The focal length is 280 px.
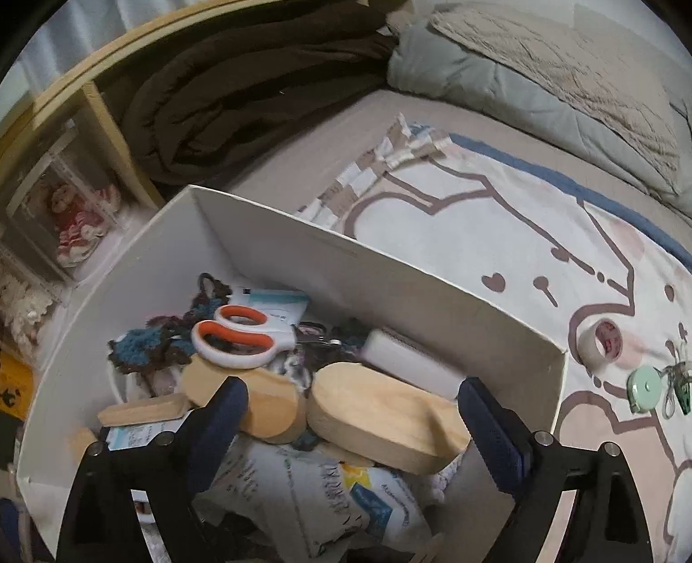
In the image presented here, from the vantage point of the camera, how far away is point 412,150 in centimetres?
32.4

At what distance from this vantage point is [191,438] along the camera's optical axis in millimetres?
65

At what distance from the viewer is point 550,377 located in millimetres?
98

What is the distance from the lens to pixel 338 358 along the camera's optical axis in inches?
6.84

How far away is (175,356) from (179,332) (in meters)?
0.02

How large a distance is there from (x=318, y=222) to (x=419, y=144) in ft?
0.59

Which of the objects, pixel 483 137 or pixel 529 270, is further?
pixel 483 137

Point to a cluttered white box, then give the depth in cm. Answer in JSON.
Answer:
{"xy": [397, 285], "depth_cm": 14.1}

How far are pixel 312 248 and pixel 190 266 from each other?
0.12 meters

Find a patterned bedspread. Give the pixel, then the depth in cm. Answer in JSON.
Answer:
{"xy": [488, 246], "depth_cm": 26.7}

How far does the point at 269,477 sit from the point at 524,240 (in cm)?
31.7

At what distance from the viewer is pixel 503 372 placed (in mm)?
136

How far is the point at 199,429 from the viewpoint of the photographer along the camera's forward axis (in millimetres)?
70

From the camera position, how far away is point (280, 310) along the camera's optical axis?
210 mm

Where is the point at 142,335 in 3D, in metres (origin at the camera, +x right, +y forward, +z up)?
(-0.131, 0.142, -0.031)

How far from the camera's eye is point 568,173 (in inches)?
13.85

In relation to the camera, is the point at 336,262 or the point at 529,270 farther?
the point at 529,270

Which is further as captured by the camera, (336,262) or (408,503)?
(336,262)

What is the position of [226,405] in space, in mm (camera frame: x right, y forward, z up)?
(-44, 88, -44)
